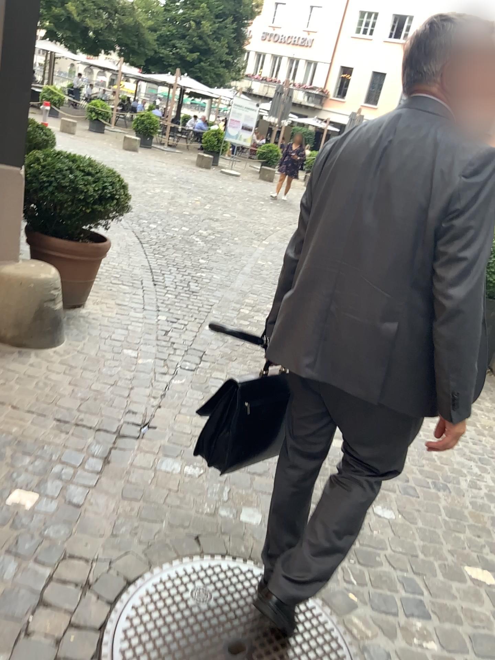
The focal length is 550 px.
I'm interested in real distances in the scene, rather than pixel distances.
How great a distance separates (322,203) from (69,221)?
2592 mm

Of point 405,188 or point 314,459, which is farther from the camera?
point 314,459

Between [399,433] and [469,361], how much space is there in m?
0.34

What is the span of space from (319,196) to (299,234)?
14 cm

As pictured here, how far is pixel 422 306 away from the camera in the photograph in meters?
1.25

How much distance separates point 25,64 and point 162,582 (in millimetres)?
2440

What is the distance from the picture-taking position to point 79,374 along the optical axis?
2.87 m

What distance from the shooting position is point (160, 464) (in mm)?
2285

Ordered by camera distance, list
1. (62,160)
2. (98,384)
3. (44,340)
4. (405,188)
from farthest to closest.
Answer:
(62,160), (44,340), (98,384), (405,188)

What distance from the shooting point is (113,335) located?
3.48 metres

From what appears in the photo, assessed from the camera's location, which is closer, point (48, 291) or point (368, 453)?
point (368, 453)

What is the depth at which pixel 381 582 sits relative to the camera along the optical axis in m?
1.88

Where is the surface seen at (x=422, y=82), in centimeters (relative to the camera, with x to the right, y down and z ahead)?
(41, -55, 126)

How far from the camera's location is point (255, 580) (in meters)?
1.71

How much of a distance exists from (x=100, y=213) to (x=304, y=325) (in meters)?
2.51

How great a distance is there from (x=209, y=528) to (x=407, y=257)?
1264mm

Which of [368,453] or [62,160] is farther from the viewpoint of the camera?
[62,160]

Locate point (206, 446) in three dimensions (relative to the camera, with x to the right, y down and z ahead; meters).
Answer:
(-0.12, 0.37, 1.63)

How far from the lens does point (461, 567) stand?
2.03 m

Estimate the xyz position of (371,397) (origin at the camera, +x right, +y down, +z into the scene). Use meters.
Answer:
(0.29, 0.17, 1.29)

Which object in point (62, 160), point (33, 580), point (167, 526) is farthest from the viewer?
point (62, 160)

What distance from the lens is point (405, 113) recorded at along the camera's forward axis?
4.15 ft

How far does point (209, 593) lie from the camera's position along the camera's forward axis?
1.66 m
